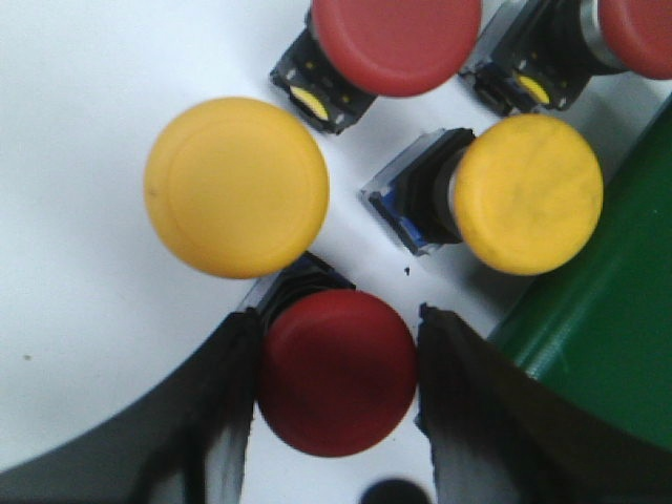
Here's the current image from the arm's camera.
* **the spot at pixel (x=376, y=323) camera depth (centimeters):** 12
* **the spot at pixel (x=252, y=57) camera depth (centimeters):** 18
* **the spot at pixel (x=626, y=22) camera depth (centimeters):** 13
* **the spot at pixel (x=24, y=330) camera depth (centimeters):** 17
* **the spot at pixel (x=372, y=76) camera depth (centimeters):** 11
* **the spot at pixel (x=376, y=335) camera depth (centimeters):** 12
